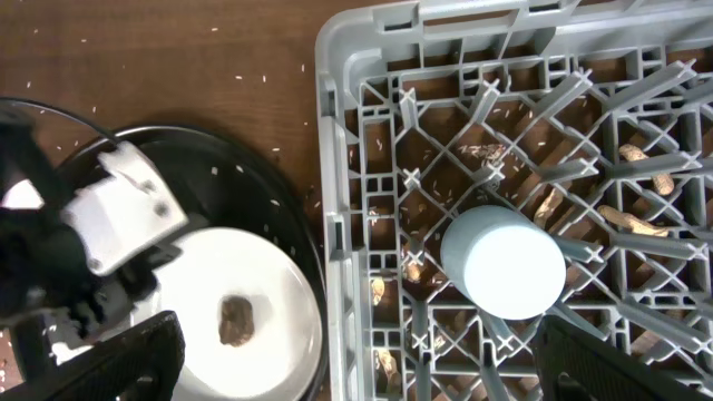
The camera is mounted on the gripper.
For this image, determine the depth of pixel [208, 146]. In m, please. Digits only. 0.359
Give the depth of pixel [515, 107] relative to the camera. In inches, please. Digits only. 12.0
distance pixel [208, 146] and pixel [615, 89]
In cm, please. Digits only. 36.1
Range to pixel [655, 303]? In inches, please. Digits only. 10.9
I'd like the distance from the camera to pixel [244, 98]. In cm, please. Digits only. 36.2
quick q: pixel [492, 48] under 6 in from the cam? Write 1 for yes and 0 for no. 0
